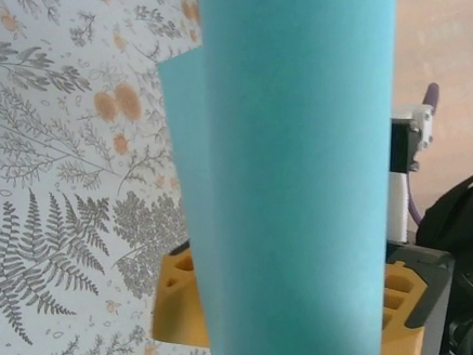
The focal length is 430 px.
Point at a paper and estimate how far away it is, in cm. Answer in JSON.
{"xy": [297, 204], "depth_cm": 4.8}
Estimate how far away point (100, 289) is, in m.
0.363
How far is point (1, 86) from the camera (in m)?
0.308
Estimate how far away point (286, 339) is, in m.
0.051
